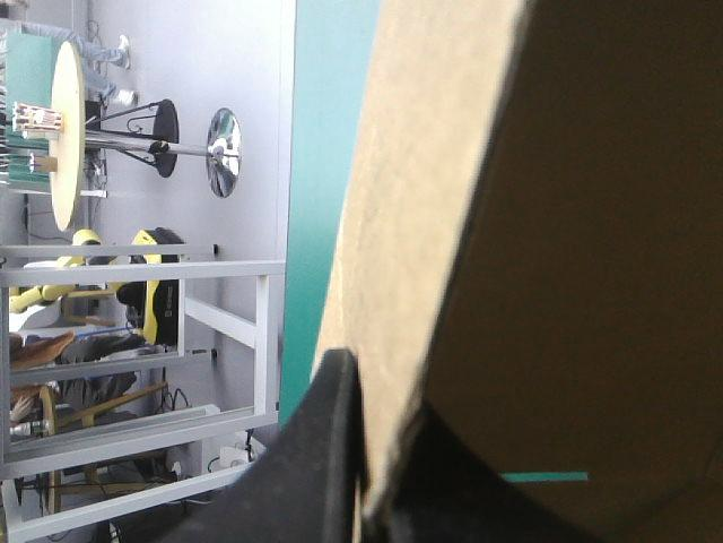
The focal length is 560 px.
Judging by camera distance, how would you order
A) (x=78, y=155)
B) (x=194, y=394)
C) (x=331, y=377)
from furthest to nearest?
1. (x=194, y=394)
2. (x=78, y=155)
3. (x=331, y=377)

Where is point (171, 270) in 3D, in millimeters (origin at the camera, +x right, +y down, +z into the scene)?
(-594, 87, 1789)

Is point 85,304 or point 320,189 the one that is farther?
point 85,304

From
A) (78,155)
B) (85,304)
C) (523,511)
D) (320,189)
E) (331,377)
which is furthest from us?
(85,304)

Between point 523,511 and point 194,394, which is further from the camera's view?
point 194,394

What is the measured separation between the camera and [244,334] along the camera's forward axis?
2191 millimetres

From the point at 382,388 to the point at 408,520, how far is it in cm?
2.4

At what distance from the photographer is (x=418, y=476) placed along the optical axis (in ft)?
0.23

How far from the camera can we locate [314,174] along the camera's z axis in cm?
48.7

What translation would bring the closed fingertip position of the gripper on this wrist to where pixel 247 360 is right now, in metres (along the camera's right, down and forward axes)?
(-0.447, 0.445, 2.163)

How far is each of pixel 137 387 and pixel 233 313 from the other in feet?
4.51

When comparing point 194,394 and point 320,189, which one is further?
point 194,394

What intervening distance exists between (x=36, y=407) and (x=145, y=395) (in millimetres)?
611

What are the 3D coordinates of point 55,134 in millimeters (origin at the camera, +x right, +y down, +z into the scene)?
(-1182, -430, 2214)

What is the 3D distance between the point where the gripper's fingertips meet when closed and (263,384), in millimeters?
1979

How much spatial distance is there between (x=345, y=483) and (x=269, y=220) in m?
2.11

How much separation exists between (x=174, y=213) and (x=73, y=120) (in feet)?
3.31

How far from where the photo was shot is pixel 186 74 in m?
2.86

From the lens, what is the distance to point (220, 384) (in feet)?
8.24

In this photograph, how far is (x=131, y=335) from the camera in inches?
123.88

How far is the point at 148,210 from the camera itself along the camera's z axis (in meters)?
3.41

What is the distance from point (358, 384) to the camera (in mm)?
103

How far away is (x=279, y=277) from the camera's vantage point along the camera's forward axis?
2.05m

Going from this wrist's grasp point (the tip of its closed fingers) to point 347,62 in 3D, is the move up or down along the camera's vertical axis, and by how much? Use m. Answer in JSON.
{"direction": "up", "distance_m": 0.174}

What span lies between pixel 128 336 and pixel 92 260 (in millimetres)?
740

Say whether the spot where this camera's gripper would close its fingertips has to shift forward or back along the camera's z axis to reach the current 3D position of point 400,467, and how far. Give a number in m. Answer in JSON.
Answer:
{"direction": "back", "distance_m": 0.047}

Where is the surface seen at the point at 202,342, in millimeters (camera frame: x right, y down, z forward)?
(-741, 473, 2689)
